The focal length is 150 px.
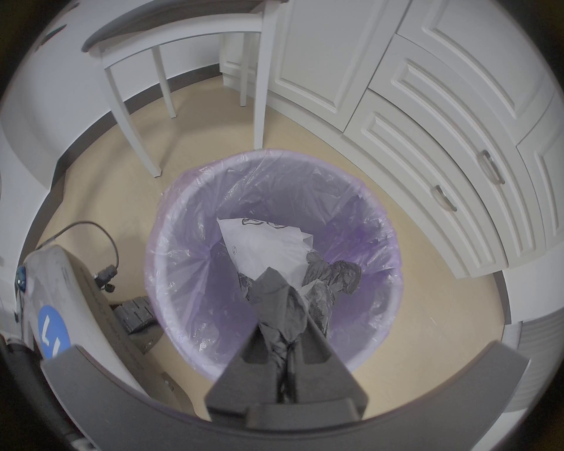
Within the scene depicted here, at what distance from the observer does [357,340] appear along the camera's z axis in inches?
4.22

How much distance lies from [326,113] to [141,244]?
70.4 cm

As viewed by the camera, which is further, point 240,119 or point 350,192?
point 240,119

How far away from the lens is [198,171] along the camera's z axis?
0.135 m

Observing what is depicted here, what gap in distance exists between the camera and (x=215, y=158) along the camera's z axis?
449 mm

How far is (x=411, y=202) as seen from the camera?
0.441 metres

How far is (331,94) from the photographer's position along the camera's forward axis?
387mm

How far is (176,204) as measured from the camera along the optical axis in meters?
0.119

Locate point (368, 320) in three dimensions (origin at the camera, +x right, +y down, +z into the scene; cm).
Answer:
(8.2, 8.9, 11.7)

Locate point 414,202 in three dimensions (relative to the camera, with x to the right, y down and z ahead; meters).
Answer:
(0.470, -0.082, 0.431)

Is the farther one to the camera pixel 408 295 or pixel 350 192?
pixel 408 295

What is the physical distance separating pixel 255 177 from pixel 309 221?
89 millimetres

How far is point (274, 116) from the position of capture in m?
0.582

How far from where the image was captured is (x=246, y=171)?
157 millimetres

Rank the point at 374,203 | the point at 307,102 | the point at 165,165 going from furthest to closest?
the point at 307,102 > the point at 165,165 > the point at 374,203

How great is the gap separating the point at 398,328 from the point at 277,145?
709 mm

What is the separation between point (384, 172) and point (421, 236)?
11.34 inches

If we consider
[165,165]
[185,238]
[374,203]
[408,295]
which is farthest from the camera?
[165,165]

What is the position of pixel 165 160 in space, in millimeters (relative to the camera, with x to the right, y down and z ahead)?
(-399, -223, 418)

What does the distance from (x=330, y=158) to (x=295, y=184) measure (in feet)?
1.414

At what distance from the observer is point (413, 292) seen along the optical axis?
1.208 feet

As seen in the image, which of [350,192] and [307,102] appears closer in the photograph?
[350,192]

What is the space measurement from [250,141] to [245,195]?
1.402ft
